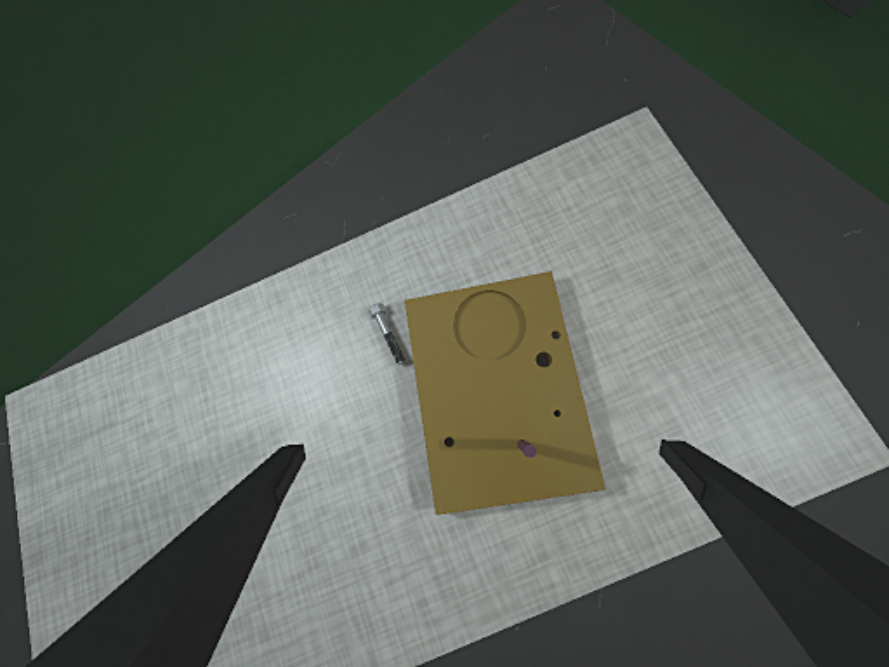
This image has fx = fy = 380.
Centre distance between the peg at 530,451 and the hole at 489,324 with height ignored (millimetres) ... 90
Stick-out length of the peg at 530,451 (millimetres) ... 55
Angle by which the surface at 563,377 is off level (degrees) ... 0
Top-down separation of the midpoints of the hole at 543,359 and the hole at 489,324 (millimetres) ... 48
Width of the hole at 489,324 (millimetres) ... 55
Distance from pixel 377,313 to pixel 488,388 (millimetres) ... 110
